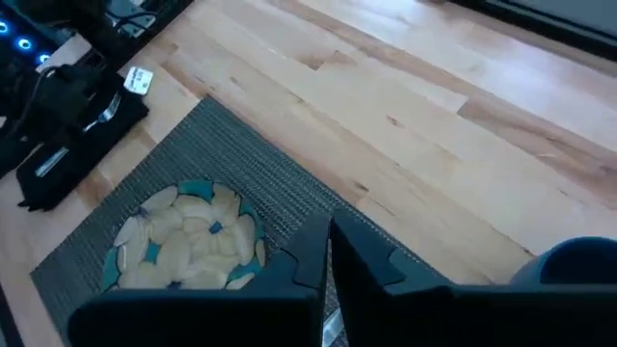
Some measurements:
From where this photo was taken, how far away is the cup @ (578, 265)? 9.0 inches
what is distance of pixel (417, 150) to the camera 14.7 inches
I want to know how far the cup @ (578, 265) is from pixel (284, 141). 12.6 inches
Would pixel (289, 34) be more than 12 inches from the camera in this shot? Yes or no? yes
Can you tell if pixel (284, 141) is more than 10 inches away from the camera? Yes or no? yes
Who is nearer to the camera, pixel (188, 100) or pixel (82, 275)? pixel (82, 275)
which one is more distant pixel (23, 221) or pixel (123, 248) pixel (23, 221)
